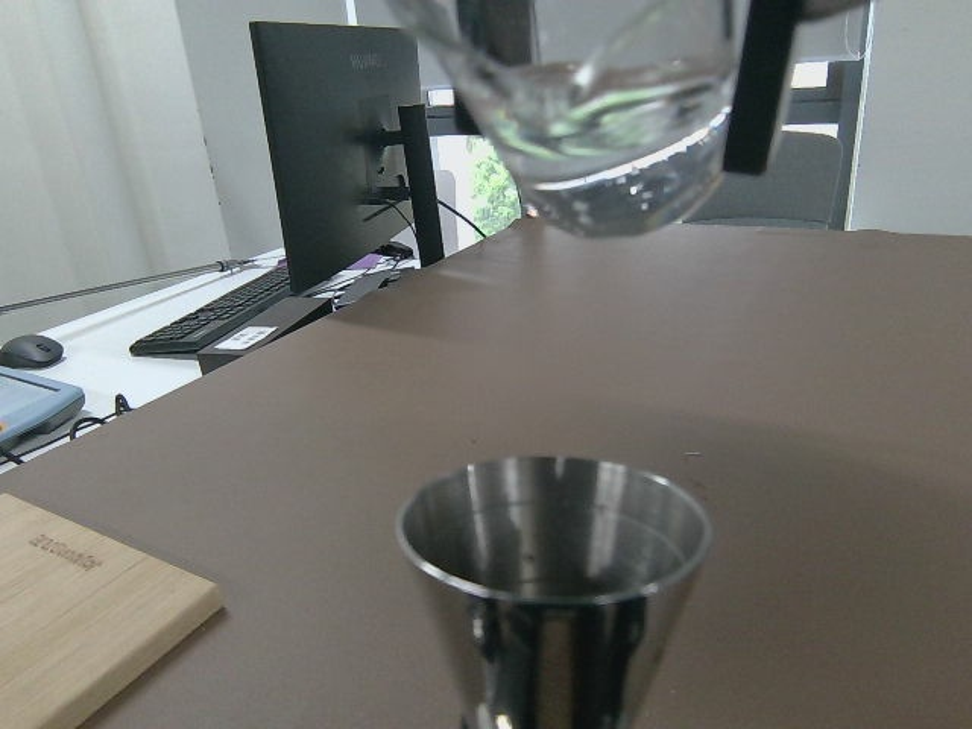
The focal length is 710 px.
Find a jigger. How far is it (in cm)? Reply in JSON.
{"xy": [558, 562], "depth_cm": 12.9}
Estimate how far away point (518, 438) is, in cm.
58.0
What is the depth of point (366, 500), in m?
0.515
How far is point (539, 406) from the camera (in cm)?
63.2
